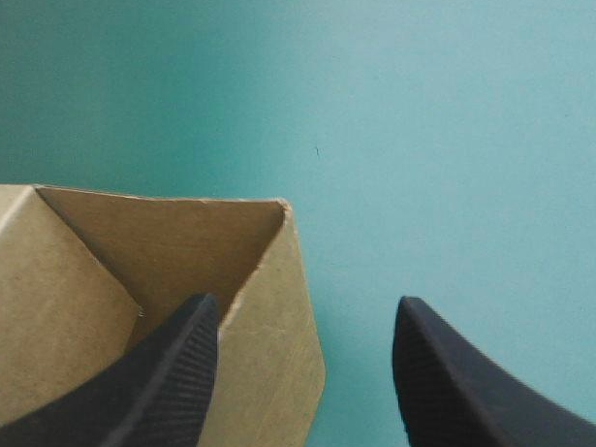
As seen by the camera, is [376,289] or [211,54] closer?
[376,289]

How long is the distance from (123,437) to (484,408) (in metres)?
0.052

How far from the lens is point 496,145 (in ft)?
1.322

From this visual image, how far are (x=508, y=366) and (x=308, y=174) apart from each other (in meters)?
0.212

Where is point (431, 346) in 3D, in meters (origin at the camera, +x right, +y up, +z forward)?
(0.026, -0.024, 0.095)

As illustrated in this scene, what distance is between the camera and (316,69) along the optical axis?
43.7cm

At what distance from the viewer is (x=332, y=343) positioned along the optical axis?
0.370 m

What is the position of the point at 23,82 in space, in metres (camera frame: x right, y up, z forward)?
(-0.262, 0.135, 0.458)

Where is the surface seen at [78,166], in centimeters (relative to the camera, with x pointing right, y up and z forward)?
(-19.6, 5.1, 43.0)

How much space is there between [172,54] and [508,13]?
31.5cm

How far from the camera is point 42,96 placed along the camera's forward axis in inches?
17.82

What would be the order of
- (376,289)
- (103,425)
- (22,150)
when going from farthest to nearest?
(22,150) > (376,289) > (103,425)

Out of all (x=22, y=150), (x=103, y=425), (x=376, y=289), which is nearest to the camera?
(x=103, y=425)

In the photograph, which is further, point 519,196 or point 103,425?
point 519,196

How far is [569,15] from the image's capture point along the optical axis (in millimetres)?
431

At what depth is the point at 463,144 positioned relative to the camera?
405 millimetres

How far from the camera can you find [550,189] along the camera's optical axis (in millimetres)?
389

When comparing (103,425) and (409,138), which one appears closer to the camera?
(103,425)

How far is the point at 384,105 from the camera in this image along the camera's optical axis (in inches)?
16.58

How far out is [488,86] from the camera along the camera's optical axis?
0.418 meters

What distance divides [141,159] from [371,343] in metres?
0.253

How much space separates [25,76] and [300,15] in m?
0.271

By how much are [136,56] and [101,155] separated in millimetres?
104
